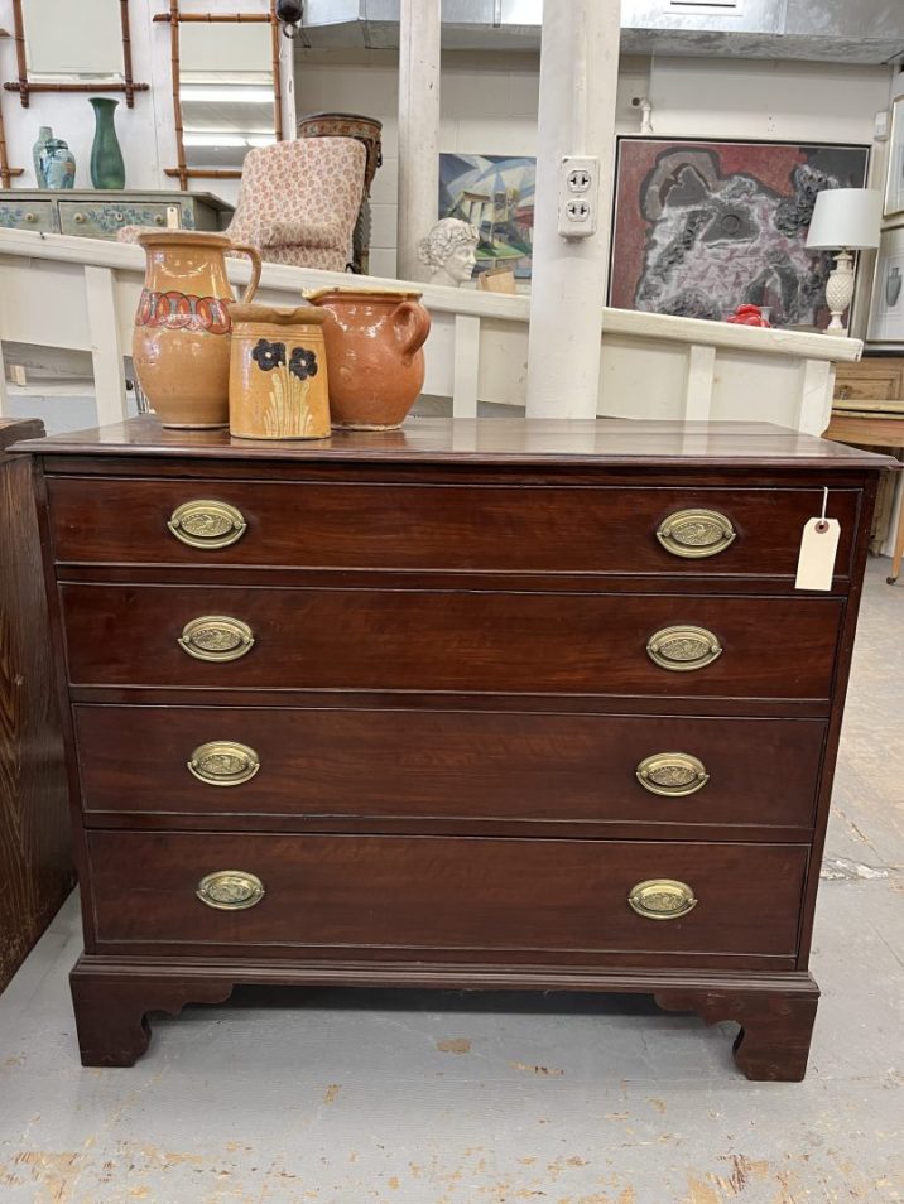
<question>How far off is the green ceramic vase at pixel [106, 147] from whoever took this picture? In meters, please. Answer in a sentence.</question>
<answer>From where the picture was taken, the green ceramic vase at pixel [106, 147] is about 4.72 meters away.</answer>
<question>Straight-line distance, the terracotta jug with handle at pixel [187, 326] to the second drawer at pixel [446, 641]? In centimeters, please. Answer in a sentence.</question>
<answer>Measured in 3D, the distance from the terracotta jug with handle at pixel [187, 326] to the second drawer at pixel [446, 641] is 52 centimeters.</answer>
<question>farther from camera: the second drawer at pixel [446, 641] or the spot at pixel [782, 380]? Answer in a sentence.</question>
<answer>In this photo, of the second drawer at pixel [446, 641] and the spot at pixel [782, 380], the more distant one is the spot at pixel [782, 380].</answer>
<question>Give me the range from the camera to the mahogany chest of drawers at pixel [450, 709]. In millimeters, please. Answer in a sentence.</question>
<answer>The mahogany chest of drawers at pixel [450, 709] has a depth from the camera of 1575 millimeters.</answer>
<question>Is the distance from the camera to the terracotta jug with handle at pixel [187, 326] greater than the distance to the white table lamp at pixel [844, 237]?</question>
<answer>Nope.</answer>
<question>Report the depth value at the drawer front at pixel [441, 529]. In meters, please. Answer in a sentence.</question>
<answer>The camera is separated from the drawer front at pixel [441, 529] by 1.50 meters.</answer>
